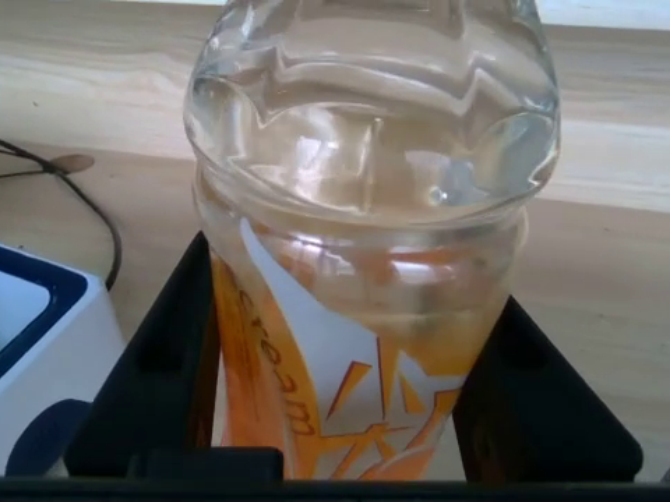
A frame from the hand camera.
The spot at pixel [2, 205] and the spot at pixel [84, 135]: which one is nearer to the camera?
Options: the spot at pixel [2, 205] | the spot at pixel [84, 135]
Answer: the spot at pixel [2, 205]
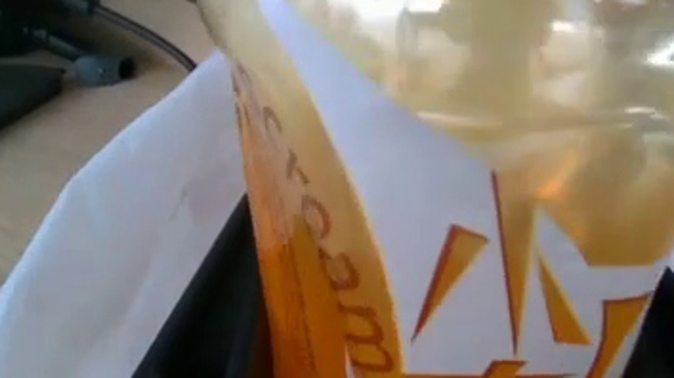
The spot at pixel [176, 121] and the spot at pixel [71, 94]: which one is nearer to the camera?
Options: the spot at pixel [176, 121] | the spot at pixel [71, 94]
Answer: the spot at pixel [176, 121]
